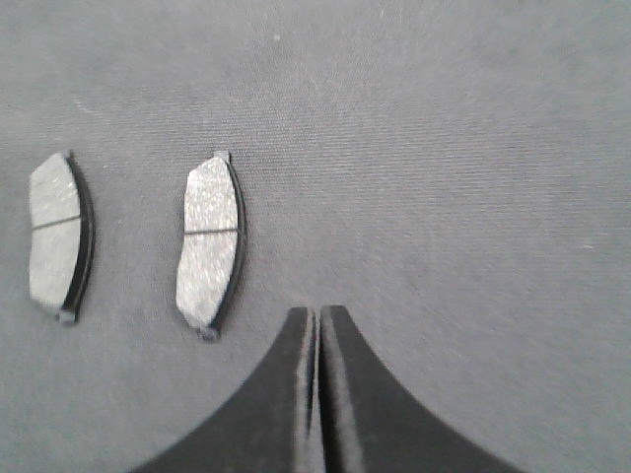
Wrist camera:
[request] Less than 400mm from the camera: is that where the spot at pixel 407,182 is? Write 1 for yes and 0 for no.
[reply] 1
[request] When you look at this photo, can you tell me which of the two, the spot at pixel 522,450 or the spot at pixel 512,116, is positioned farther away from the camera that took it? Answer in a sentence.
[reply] Given the spot at pixel 522,450 and the spot at pixel 512,116, the farther one from the lens is the spot at pixel 512,116.
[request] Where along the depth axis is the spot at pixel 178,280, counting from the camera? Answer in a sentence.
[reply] Along the camera's viewing axis, the spot at pixel 178,280 is 277mm out.
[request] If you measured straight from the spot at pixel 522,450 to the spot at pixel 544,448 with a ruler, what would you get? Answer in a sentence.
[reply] Between the spot at pixel 522,450 and the spot at pixel 544,448, the distance is 11mm.
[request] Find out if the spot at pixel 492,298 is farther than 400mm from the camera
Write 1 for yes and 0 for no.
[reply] 0
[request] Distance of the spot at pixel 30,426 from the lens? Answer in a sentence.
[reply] The picture puts the spot at pixel 30,426 at a depth of 279mm.
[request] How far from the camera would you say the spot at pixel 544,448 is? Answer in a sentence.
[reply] The camera is separated from the spot at pixel 544,448 by 239mm.
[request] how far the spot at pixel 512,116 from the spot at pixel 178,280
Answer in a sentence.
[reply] The Euclidean distance from the spot at pixel 512,116 to the spot at pixel 178,280 measures 217mm.
